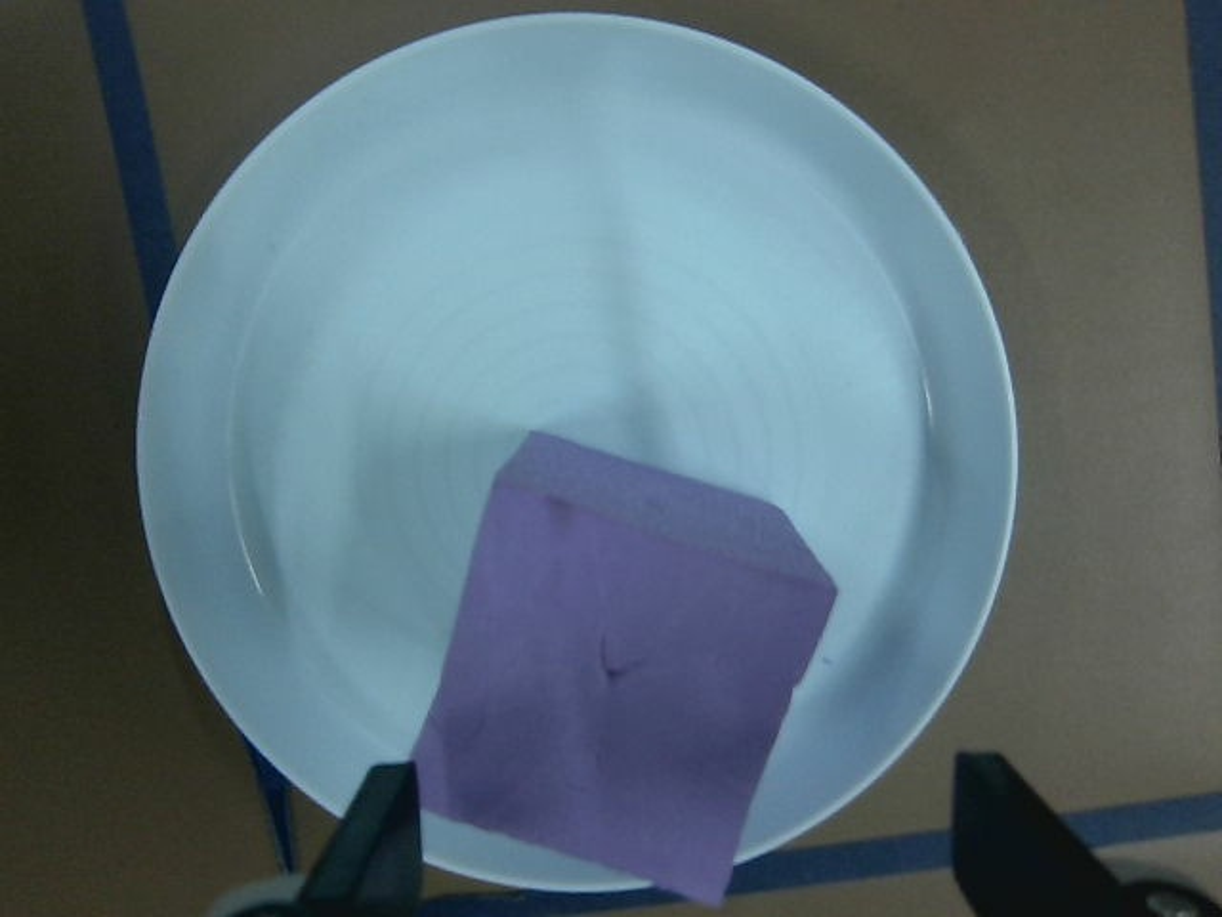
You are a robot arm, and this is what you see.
shallower of the pale blue plate and the purple block: purple block
required jaw opening for the purple block (metres): 0.060
